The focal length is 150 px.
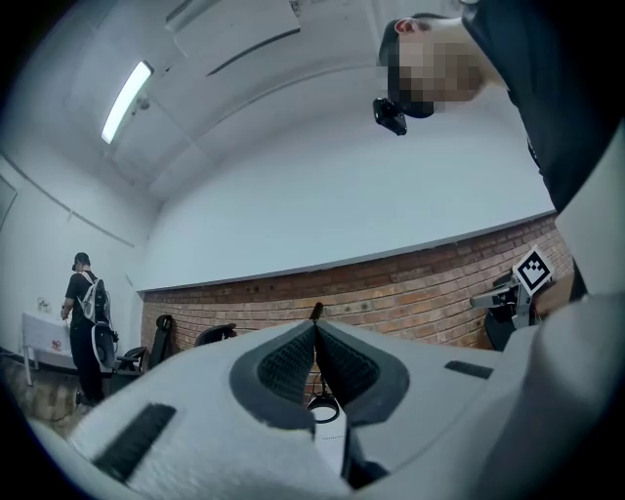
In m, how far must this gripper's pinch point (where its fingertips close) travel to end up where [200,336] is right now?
0.619

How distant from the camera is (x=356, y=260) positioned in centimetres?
71.0

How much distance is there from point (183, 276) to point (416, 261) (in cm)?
176.0

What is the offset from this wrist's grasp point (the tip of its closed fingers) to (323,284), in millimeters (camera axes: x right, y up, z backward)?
(53, -146, -710)

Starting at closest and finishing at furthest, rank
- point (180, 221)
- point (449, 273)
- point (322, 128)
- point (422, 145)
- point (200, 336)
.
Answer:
1. point (200, 336)
2. point (449, 273)
3. point (422, 145)
4. point (322, 128)
5. point (180, 221)

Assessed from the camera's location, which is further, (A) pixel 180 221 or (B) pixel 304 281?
(A) pixel 180 221

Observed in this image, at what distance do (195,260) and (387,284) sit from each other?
4.675 ft

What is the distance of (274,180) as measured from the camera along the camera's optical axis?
1.096 meters

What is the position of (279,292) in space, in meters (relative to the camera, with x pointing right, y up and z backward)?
(-0.205, -0.266, -0.881)

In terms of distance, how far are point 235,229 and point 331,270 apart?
0.746m

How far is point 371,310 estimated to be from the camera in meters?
0.695

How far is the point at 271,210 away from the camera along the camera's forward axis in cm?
96.6

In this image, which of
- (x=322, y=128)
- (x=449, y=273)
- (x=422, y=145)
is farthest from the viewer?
(x=322, y=128)

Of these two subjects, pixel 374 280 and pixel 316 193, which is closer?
pixel 374 280

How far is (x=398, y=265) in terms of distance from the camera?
2.406ft

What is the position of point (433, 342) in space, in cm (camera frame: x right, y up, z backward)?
(59.2, -45.8, -53.4)

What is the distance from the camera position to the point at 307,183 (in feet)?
3.186

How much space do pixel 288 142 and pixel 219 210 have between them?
38.17 inches

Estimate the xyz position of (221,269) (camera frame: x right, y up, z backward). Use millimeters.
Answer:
(-632, -134, -917)

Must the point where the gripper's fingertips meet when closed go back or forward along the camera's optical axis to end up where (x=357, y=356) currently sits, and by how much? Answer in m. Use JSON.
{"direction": "back", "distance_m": 0.045}

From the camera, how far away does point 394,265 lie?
2.436ft

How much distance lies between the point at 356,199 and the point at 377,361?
0.850m

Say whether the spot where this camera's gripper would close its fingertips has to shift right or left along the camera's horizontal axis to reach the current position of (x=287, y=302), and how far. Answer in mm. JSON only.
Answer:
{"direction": "left", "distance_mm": 159}

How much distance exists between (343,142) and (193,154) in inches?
79.11

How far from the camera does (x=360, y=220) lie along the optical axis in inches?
29.27

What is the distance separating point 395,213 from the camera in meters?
0.701
